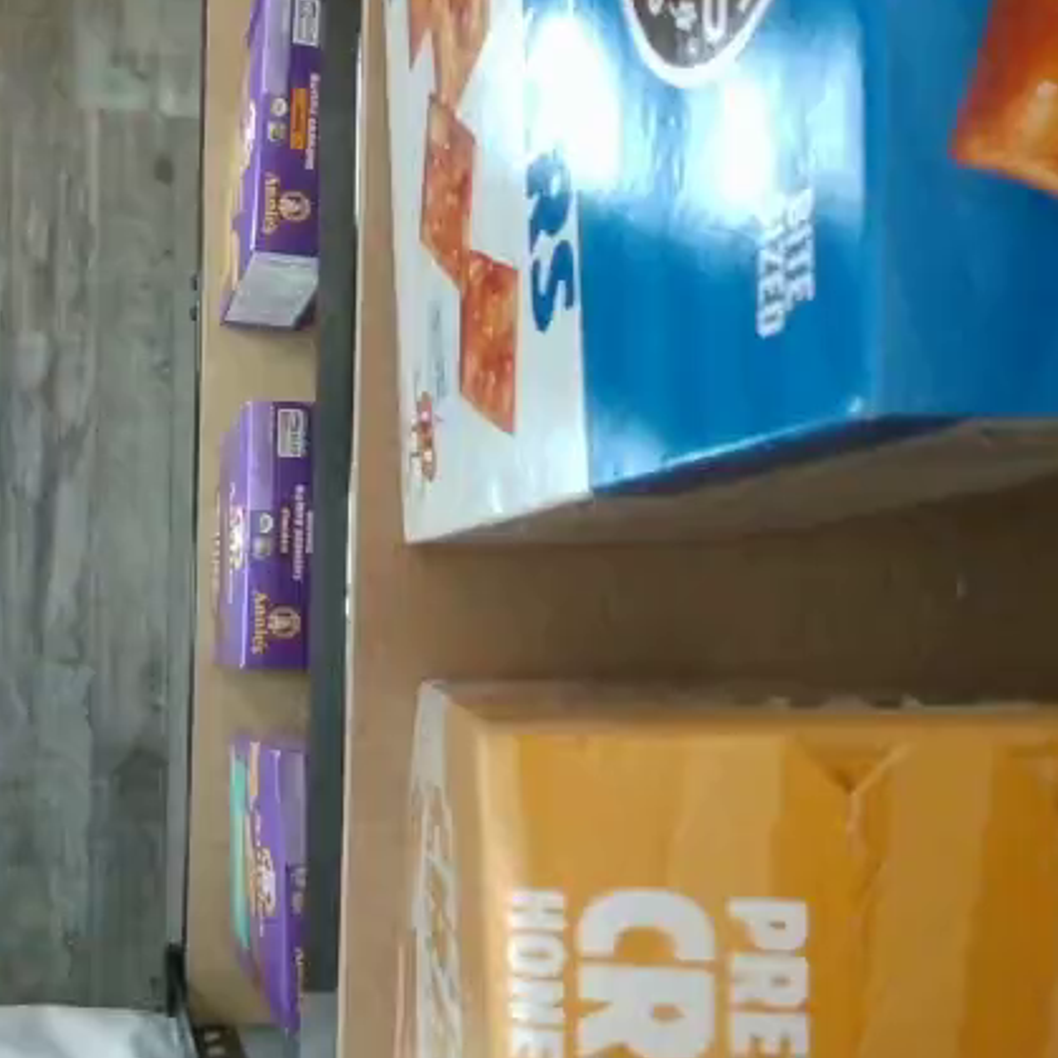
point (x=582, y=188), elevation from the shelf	136 millimeters
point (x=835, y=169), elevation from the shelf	205 millimeters
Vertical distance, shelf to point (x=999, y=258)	215 millimeters
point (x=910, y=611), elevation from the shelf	0 millimeters
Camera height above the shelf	329 millimeters
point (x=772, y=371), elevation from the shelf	191 millimeters
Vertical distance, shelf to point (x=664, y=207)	164 millimeters
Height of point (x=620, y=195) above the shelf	150 millimeters
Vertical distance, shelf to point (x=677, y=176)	168 millimeters
